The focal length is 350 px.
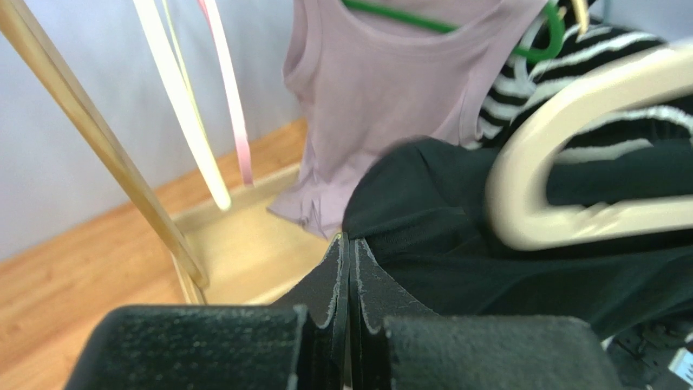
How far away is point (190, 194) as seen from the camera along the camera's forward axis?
2.356 feet

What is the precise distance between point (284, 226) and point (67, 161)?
0.381 meters

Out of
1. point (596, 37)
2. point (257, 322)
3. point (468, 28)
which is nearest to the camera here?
point (257, 322)

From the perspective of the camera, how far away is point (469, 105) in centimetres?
45.7

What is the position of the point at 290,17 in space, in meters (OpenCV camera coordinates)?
(-0.119, -0.353, 0.682)

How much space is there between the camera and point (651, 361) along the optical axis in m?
0.522

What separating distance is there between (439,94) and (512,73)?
91 millimetres

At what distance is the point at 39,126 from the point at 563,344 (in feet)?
2.355

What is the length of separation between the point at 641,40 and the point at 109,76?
2.852 ft

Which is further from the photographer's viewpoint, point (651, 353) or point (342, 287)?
point (651, 353)

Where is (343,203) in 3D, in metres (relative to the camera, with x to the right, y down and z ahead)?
(-0.015, 0.010, 0.661)

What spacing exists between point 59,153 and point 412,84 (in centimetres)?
58.0

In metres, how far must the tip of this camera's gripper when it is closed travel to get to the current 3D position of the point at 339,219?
0.504

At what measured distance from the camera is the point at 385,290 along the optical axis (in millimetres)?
87

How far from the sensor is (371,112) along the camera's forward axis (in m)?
0.566

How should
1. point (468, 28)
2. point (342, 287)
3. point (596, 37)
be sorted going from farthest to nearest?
point (596, 37) > point (468, 28) > point (342, 287)

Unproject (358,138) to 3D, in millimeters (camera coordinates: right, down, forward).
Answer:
(12, -106, 620)

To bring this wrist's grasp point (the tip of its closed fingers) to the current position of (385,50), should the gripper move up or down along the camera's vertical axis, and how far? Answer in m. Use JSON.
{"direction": "up", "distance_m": 0.215}

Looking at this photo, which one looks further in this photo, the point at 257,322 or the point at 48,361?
the point at 48,361

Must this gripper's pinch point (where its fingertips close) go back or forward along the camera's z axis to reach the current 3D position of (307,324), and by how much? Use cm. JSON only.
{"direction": "back", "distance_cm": 11.2}

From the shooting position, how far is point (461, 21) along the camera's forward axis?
0.406 m

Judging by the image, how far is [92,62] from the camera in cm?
52.5

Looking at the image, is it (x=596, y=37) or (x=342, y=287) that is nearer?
(x=342, y=287)

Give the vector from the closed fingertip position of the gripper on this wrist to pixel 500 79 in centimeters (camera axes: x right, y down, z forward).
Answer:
(18.8, -16.8, 28.9)

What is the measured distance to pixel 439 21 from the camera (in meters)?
0.420

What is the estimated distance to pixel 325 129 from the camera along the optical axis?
0.612 meters

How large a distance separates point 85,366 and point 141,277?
679mm
